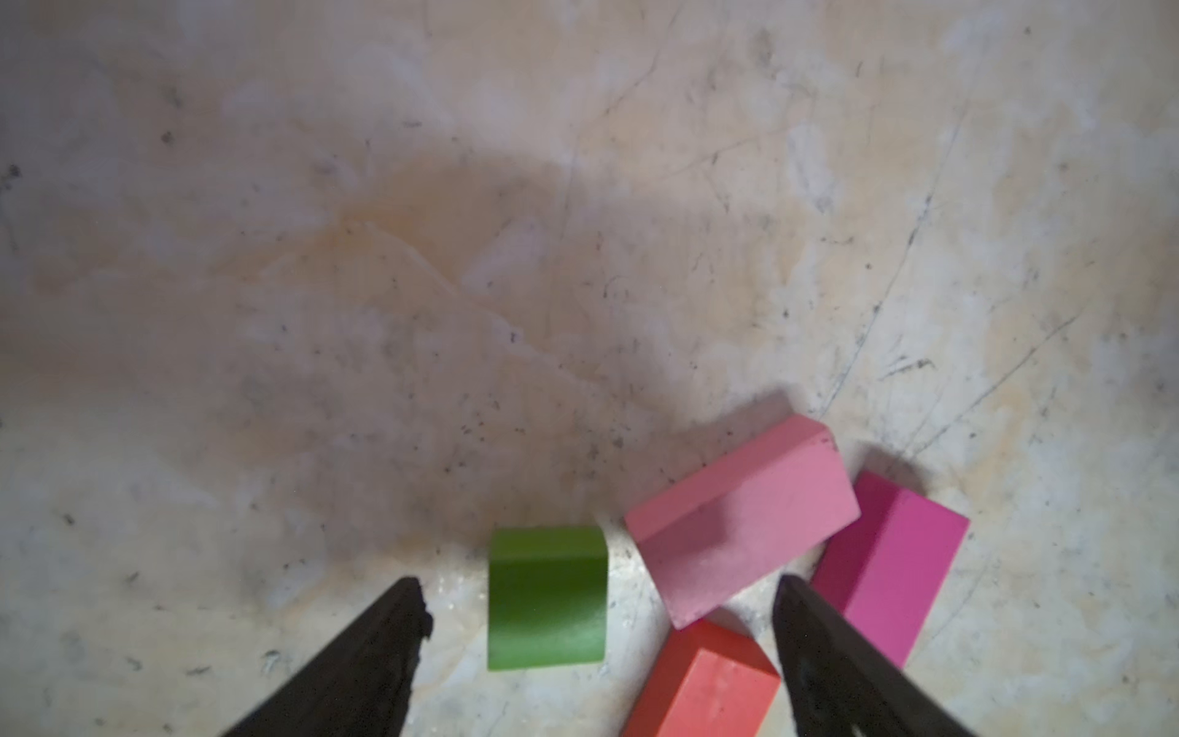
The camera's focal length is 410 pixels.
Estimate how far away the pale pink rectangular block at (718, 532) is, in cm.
11.0
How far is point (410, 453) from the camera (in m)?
0.11
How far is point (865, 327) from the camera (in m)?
0.12
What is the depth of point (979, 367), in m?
0.13
